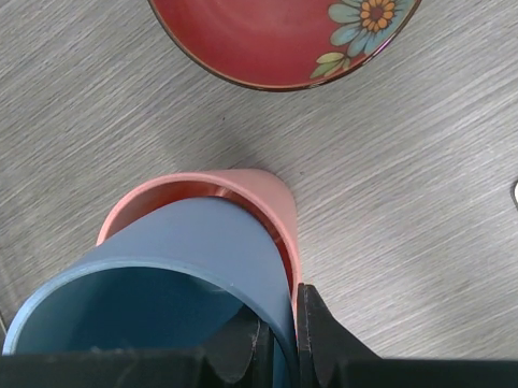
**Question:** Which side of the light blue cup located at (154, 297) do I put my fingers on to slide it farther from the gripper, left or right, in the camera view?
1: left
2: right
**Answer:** 2

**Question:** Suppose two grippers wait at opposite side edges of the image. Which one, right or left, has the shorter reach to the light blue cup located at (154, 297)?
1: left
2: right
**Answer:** 1

